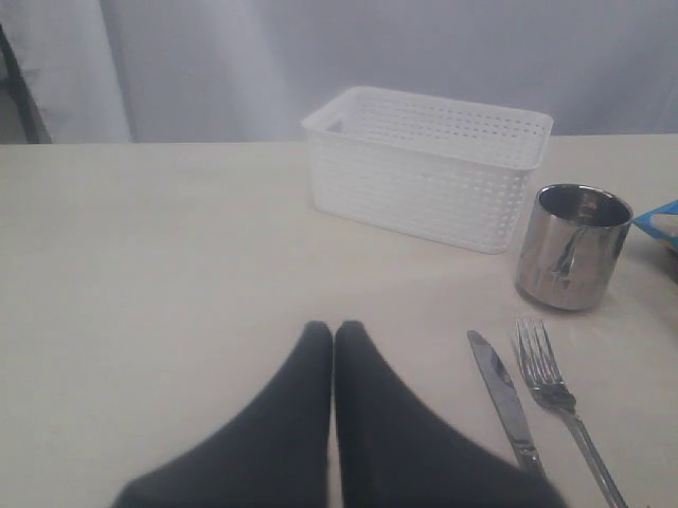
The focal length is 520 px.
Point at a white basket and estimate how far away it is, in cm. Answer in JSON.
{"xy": [434, 168], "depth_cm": 44.6}
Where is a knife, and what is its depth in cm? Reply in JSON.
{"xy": [498, 380], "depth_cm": 35.0}
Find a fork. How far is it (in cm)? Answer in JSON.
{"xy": [540, 370], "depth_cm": 35.9}
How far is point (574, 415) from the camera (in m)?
0.33
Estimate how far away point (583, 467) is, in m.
0.30
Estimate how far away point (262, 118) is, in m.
0.83
